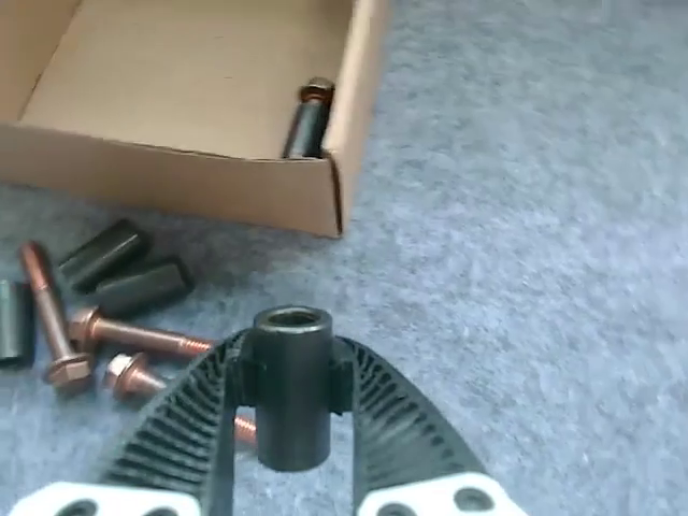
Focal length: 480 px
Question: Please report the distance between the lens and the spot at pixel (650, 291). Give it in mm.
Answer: 201 millimetres

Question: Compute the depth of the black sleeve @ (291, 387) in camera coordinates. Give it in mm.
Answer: 112 millimetres

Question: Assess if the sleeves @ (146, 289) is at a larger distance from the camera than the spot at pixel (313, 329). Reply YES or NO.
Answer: YES

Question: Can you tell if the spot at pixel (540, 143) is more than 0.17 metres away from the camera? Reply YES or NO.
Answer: YES

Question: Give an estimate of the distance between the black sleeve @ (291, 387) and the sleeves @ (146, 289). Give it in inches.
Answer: 5 inches

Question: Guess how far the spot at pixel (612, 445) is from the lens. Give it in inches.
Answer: 7 inches

